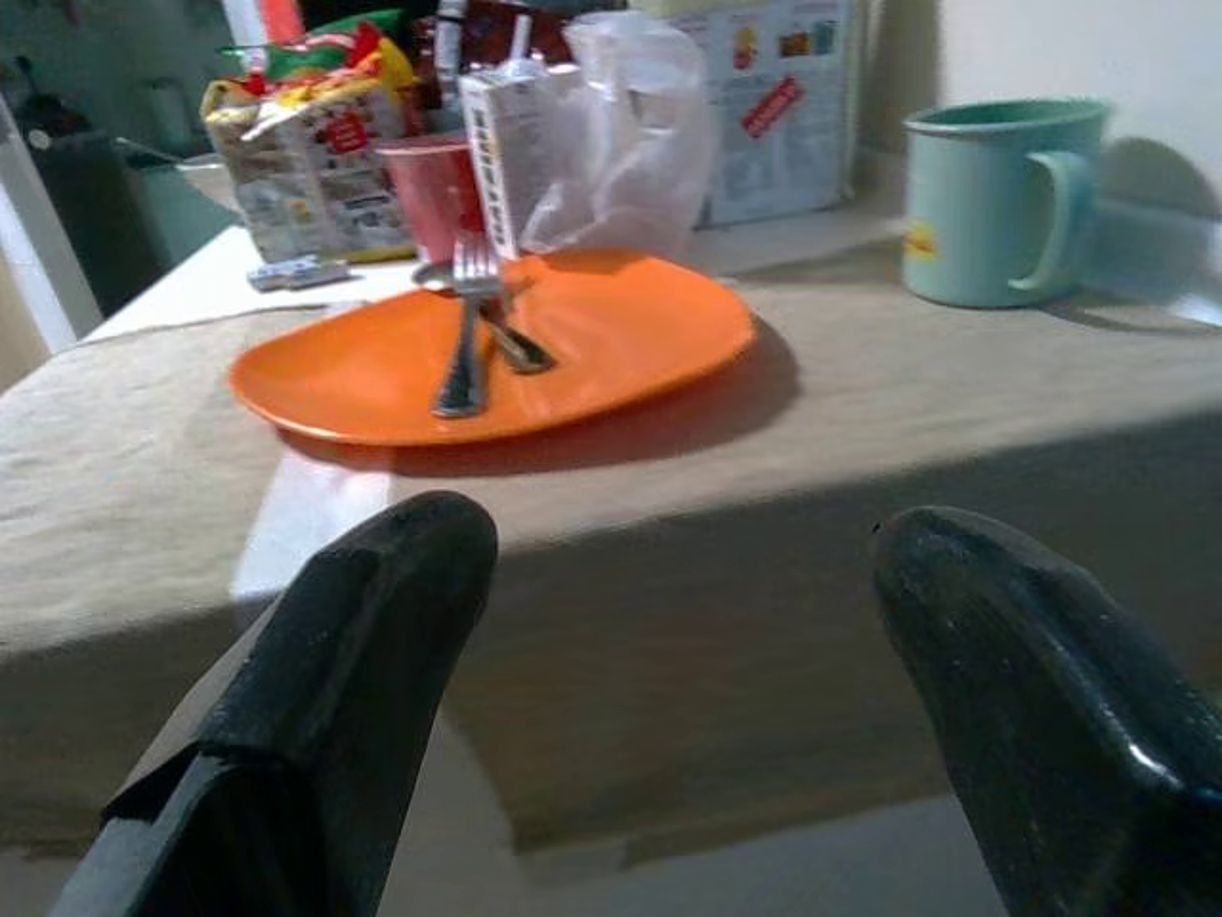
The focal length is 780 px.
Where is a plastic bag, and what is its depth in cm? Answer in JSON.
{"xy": [634, 142], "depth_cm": 42.1}
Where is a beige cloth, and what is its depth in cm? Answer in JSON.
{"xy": [680, 679], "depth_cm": 27.6}
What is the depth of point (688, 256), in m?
0.492
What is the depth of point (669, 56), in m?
0.416
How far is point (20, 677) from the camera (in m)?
0.219
